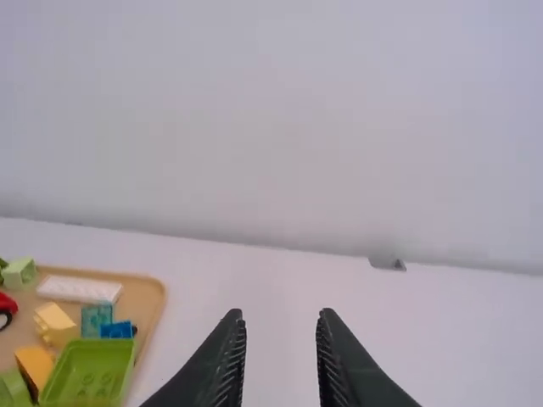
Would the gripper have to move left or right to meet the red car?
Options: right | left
left
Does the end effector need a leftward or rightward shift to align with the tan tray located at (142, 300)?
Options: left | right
left
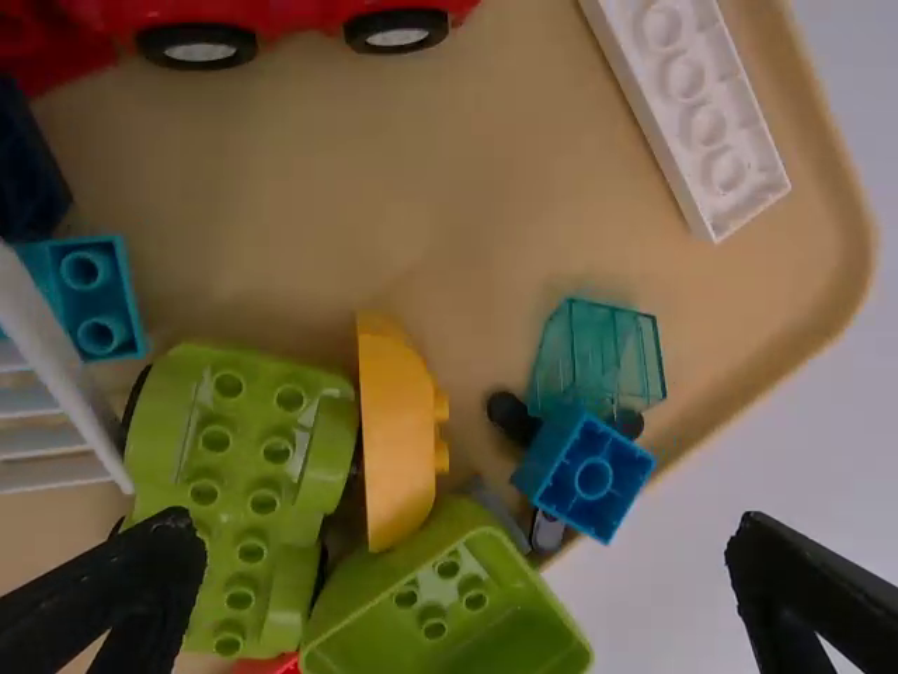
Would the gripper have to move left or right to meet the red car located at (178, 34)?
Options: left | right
left
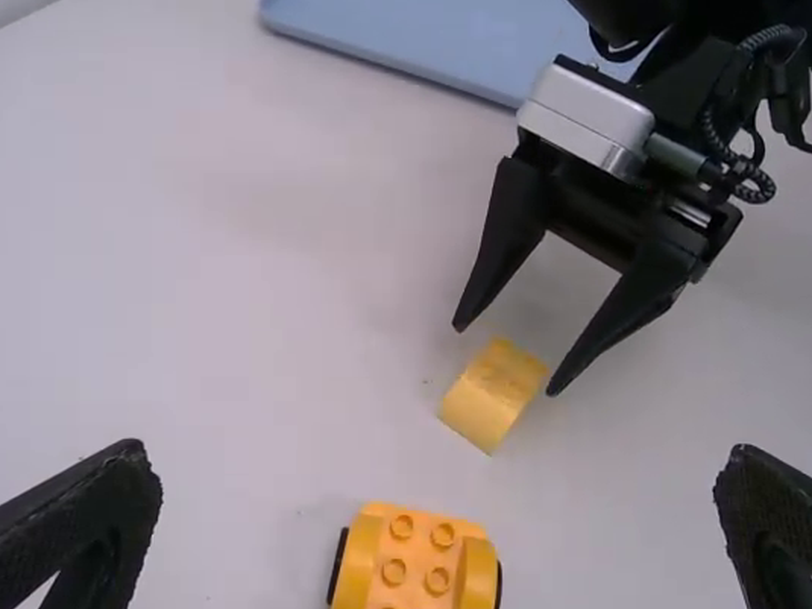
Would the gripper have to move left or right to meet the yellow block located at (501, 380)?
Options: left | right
right
